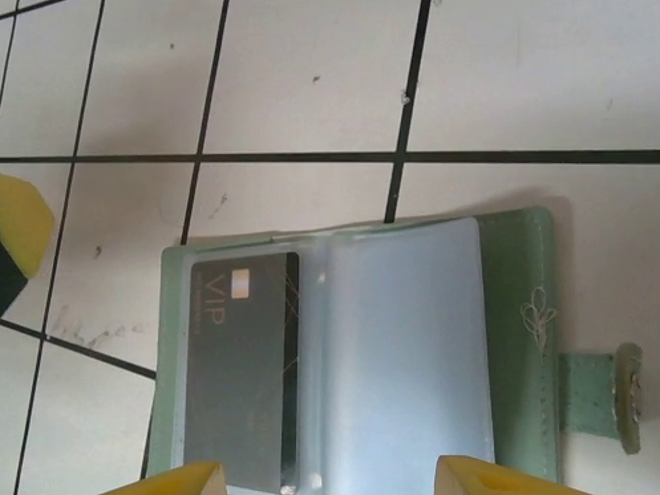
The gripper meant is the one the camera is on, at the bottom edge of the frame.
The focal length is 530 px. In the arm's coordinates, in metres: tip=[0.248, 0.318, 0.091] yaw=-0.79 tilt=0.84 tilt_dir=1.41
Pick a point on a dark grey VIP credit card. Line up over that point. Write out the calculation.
Dark grey VIP credit card: pixel (245, 300)
Going straight down, the gripper lands at: (465, 446)
Gap right in the image ≈ -0.079 m
Gap up in the image ≈ 0.051 m
Image right, in the arm's axes = (cos(yaw), sin(yaw)) = (cos(-0.79), sin(-0.79)) = (0.704, -0.710)
Image up, in the arm's axes = (-sin(yaw), cos(yaw)) = (0.710, 0.704)
Move = gap right × image right + gap up × image up = -0.079 × (0.704, -0.710) + 0.051 × (0.710, 0.704) = (-0.019, 0.092) m
Target = tip + move = (0.248, 0.318) + (-0.019, 0.092) = (0.229, 0.410) m
Distance to move = √((-0.019)² + 0.092²) = 0.094 m
Lined up before the move (within 0.02 m)? 0.094 ≥ 0.02, so no
